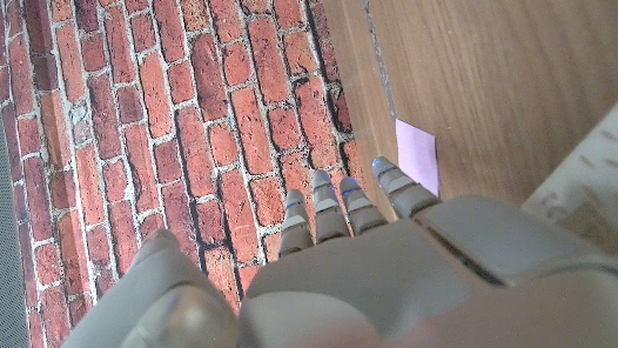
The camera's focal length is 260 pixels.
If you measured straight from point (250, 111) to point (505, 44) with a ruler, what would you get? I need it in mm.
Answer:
Just about 487 millimeters.
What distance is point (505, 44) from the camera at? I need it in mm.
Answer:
It's roughly 121 millimeters from the lens.
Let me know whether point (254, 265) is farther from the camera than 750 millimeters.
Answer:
no
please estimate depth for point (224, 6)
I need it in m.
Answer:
Close to 0.574 meters.
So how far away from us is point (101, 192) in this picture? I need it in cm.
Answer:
The depth is 55.4 centimeters.
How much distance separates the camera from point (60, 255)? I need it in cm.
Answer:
About 54.1 centimeters from the camera.
